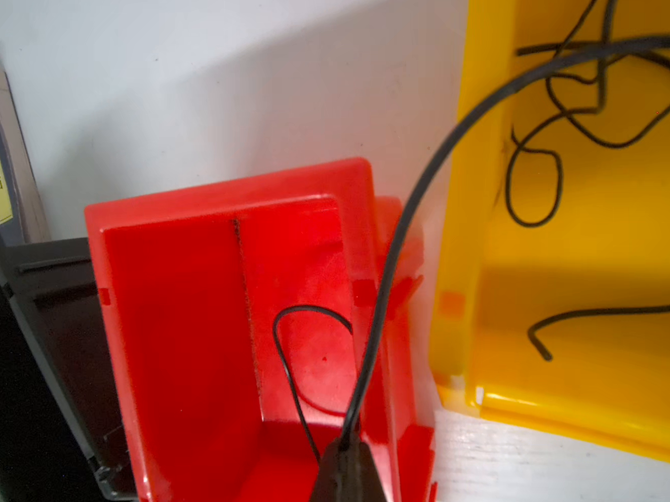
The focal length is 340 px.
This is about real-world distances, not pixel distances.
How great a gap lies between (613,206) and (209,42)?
212 mm

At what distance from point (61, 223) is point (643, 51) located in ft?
1.179

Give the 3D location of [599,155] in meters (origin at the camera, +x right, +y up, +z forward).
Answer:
(0.102, 0.034, 0.131)

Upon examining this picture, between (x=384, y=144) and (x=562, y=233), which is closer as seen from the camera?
(x=562, y=233)

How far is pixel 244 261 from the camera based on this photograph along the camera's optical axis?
202mm

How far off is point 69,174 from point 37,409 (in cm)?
15.7

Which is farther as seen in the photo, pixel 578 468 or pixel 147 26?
pixel 147 26

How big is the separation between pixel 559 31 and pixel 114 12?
250 mm

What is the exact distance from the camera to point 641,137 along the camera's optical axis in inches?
4.95

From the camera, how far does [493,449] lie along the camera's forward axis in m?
0.164

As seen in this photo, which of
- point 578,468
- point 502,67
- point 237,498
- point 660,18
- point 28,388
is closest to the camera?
point 502,67

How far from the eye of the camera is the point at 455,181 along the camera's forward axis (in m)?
0.085

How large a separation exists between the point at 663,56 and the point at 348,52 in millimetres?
121

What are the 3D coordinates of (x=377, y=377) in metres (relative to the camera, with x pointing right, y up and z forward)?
(0.013, -0.035, 0.101)

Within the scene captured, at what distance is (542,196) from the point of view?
0.140 metres

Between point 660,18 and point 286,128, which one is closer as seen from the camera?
point 660,18

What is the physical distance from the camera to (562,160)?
136 millimetres

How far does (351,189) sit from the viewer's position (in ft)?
0.308

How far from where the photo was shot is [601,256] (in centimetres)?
13.5

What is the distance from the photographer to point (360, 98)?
16.8 cm

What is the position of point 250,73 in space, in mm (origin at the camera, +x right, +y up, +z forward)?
(-46, 90, 190)

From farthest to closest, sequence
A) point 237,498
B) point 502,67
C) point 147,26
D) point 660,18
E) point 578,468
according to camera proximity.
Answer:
point 147,26 > point 237,498 > point 578,468 > point 660,18 > point 502,67

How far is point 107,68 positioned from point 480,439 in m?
0.306
